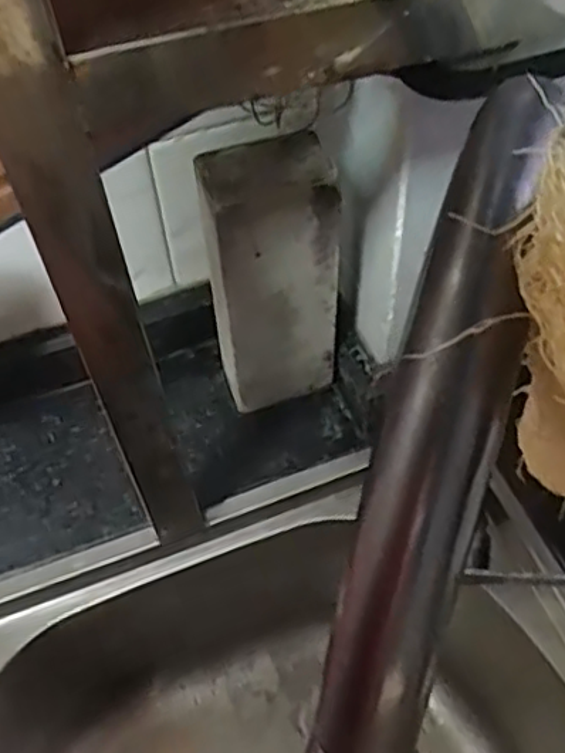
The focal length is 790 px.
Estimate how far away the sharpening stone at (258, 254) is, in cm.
49.9
